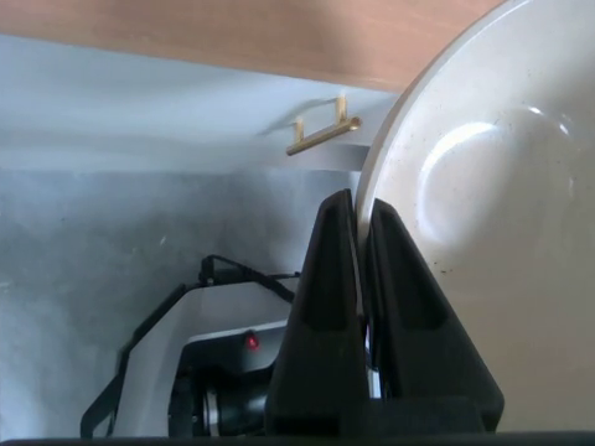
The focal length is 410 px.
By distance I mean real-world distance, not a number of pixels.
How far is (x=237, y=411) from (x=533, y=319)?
0.722m

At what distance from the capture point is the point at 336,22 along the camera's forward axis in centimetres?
21.2

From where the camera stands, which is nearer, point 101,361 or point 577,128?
point 577,128

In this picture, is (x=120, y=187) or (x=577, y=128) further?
(x=120, y=187)

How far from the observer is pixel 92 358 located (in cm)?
87.6

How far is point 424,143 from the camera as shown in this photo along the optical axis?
158mm

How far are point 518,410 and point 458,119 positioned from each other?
4.75 inches

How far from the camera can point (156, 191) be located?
35.91 inches

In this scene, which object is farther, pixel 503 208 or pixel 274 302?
pixel 274 302

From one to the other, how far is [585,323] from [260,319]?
660mm

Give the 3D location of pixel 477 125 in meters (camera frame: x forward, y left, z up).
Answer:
(0.165, -0.076, 0.041)

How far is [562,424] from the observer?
15.0 centimetres

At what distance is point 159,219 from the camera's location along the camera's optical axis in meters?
0.916

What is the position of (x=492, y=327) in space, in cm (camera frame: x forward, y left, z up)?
(17.8, -8.9, -4.8)

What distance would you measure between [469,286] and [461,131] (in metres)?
0.070

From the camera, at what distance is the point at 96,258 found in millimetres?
870

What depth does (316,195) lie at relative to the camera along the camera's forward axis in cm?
106.9

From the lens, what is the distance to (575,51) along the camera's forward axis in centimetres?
14.6

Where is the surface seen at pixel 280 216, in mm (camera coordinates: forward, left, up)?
(1032, 42, 17)

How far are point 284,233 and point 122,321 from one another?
418mm

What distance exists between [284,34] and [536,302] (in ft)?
0.579
